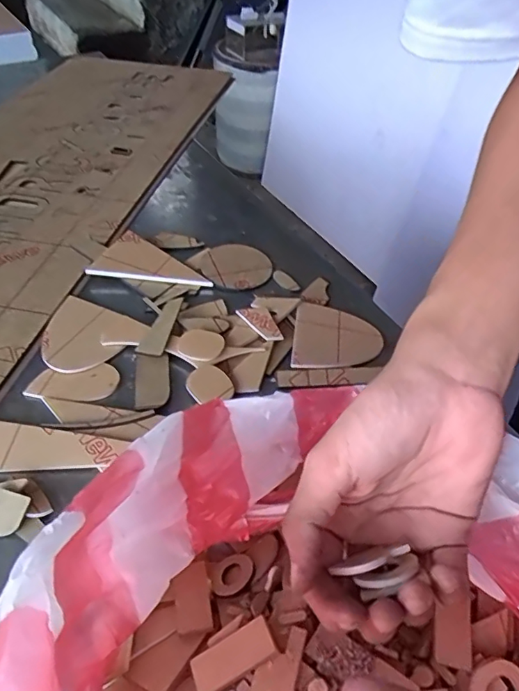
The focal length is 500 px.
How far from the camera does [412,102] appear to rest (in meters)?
1.83

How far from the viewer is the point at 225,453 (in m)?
0.28

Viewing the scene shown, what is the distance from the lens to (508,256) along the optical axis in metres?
0.26

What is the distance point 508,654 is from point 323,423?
14.8 centimetres

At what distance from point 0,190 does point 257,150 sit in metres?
1.74

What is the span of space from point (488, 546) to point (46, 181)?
60.1 cm

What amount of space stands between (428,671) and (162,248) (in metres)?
0.43

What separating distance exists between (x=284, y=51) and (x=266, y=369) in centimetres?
177.8

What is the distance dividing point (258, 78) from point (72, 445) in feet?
6.64

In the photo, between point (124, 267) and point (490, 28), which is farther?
point (124, 267)

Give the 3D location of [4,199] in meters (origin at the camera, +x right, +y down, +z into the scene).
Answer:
(-0.295, -0.170, 0.581)

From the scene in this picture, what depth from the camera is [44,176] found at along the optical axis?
62.0 cm

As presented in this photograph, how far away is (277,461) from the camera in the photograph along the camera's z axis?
29.2 centimetres

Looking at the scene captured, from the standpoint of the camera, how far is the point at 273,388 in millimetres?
400

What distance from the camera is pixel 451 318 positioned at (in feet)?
0.80

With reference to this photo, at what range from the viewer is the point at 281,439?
0.29 m

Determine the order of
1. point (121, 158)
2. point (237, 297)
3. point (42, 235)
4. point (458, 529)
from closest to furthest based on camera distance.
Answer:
point (458, 529) < point (237, 297) < point (42, 235) < point (121, 158)

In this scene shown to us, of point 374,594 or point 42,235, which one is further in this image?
point 42,235

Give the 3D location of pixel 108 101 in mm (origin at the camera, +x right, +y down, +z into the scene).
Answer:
(-238, -385, 790)

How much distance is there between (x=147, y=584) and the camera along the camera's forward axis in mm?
249

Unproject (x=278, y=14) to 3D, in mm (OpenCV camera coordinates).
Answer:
(79, -1370, 2074)

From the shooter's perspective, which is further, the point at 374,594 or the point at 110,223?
the point at 110,223

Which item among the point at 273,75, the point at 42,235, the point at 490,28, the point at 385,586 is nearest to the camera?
the point at 385,586
